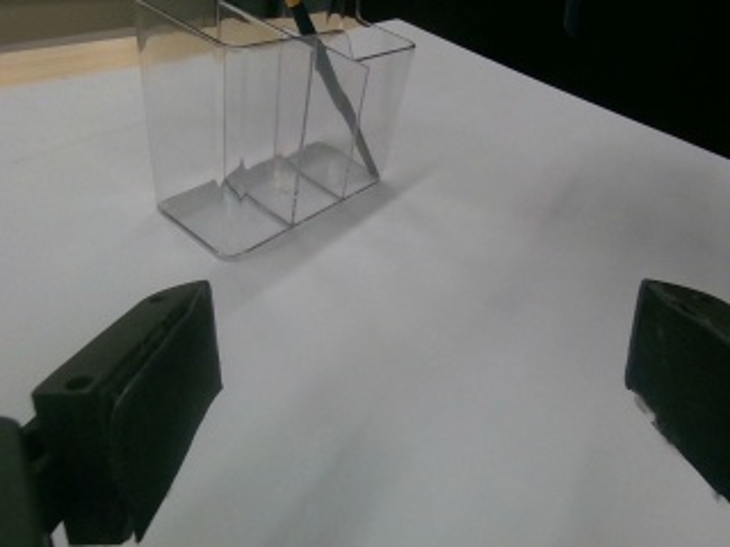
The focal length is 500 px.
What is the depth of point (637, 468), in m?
0.197
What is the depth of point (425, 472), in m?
0.177
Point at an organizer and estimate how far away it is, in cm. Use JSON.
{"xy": [274, 99], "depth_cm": 19.9}
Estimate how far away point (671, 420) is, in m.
0.081
